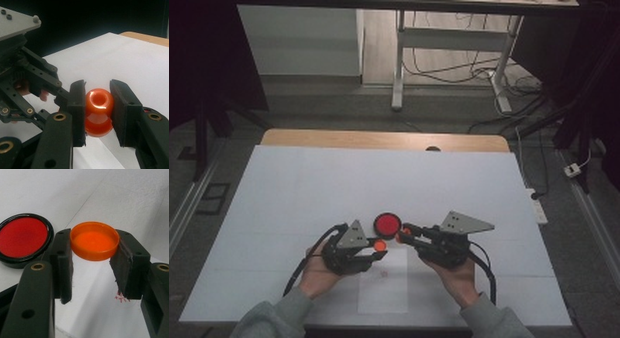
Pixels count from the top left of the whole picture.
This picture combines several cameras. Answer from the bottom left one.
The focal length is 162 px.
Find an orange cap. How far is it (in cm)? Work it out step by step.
Position in the image: (94, 240)
Endpoints: (71, 241), (119, 241)
Size in pixels = 119 - 71 = 48 px
Physical size ≈ 2.6 cm
Distance = focal length * physical size / size in pixels = 162 * 2.6 / 48 = 8.8 cm
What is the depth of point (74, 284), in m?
0.160
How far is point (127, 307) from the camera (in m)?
0.147
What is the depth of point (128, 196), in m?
0.226
